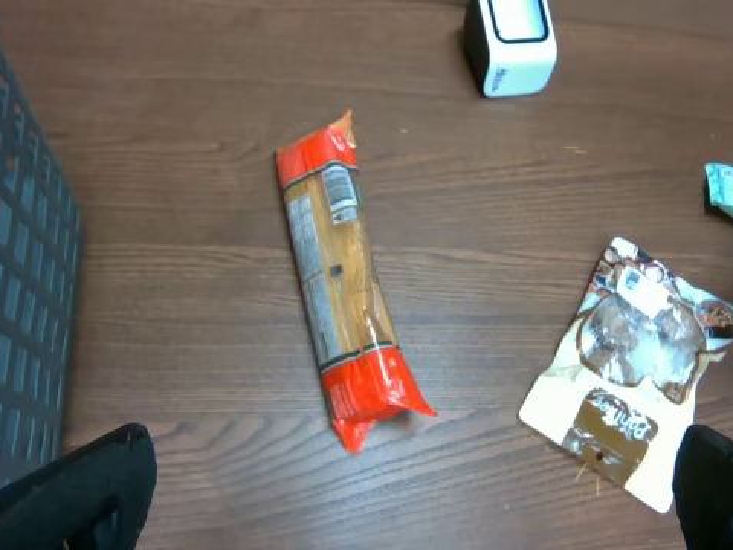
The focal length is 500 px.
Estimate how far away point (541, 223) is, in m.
0.548
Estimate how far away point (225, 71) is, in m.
0.553
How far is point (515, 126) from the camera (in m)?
0.599
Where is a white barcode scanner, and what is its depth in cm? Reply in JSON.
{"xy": [512, 46], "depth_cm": 56.4}
